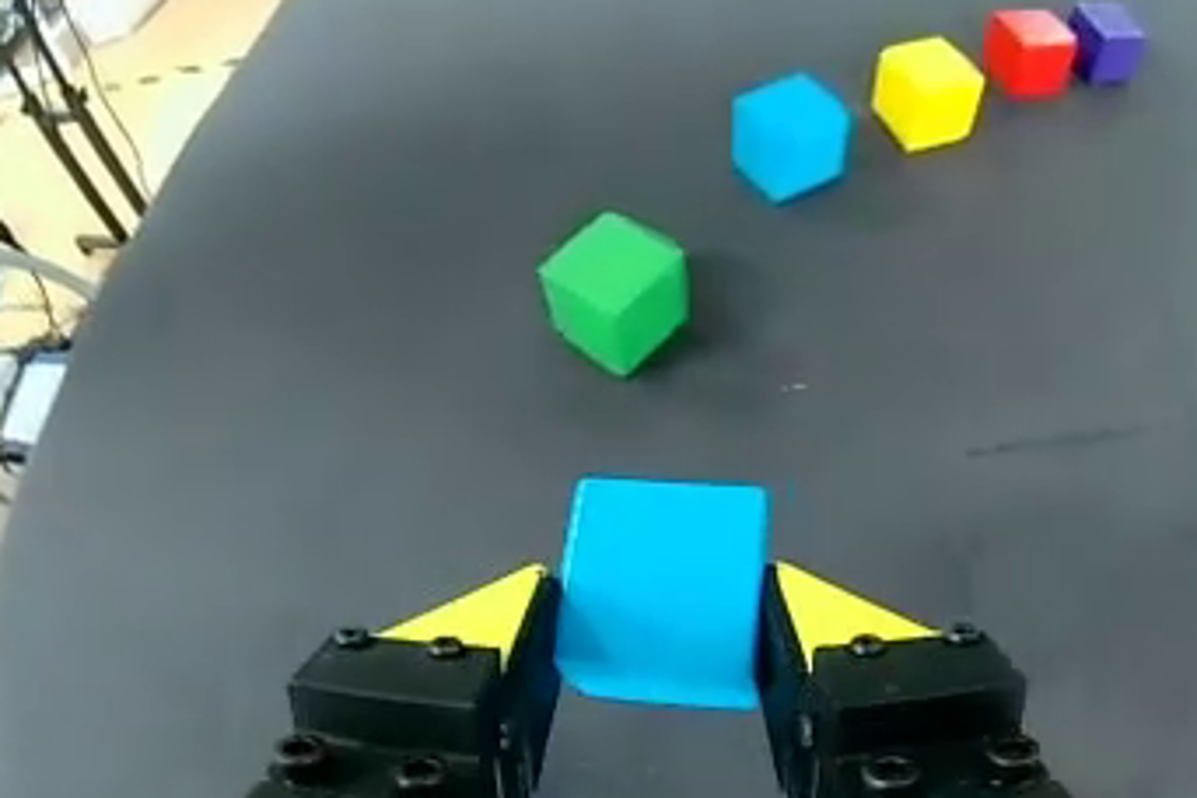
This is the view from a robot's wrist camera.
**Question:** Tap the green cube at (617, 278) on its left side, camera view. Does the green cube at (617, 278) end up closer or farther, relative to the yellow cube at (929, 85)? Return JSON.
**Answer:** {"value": "closer"}

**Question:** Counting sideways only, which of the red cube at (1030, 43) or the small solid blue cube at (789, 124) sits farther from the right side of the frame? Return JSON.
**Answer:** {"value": "the small solid blue cube"}

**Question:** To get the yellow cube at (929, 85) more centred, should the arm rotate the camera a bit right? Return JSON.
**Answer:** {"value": "yes"}

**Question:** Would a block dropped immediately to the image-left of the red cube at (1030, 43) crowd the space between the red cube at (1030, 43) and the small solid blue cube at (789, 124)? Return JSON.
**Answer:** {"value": "yes"}

